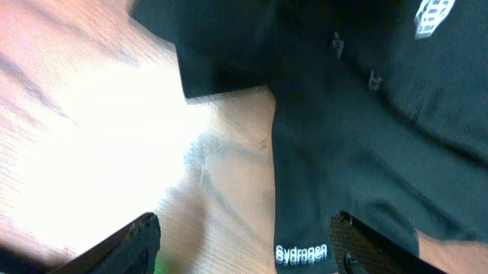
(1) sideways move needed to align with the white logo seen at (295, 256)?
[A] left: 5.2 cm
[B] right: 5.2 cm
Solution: [B] right: 5.2 cm
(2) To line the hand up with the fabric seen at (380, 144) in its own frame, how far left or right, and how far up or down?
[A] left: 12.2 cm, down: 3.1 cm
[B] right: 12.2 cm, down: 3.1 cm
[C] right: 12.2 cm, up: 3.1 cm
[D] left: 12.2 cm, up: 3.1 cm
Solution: [B] right: 12.2 cm, down: 3.1 cm
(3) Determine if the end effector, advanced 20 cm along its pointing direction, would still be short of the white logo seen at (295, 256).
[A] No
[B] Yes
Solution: [A] No
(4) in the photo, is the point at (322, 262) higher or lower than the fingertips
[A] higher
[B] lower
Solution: [B] lower
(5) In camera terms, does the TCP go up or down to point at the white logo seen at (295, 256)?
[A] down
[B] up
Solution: [A] down
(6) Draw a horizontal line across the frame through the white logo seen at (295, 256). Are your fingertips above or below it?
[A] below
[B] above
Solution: [B] above
